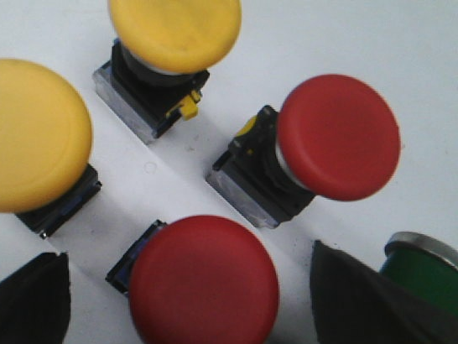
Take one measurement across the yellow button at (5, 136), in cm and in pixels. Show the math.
Real span: about 3.7 cm
Opposite edges: (2, 210), (10, 60)
Apparent span = sqrt((10 - 2)^2 + (210 - 60)^2) = 150 px
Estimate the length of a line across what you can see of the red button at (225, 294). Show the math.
Real span: about 3.7 cm
Opposite edges: (129, 294), (278, 294)
Apparent span = 278 - 129 = 149 px
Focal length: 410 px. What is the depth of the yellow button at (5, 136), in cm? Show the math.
Depth = focal length * real span / apparent span = 410 * 3.7 / 150 = 10.1 cm
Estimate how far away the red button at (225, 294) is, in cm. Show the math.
Depth = focal length * real span / apparent span = 410 * 3.7 / 149 = 10.2 cm
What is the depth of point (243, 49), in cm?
20.4
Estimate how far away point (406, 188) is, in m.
0.21
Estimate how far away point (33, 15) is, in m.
0.18
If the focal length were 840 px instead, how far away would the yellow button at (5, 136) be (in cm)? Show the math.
Depth = focal length * real span / apparent span = 840 * 3.7 / 150 = 20.7 cm
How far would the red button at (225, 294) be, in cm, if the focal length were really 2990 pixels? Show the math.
Depth = focal length * real span / apparent span = 2990 * 3.7 / 149 = 74.2 cm
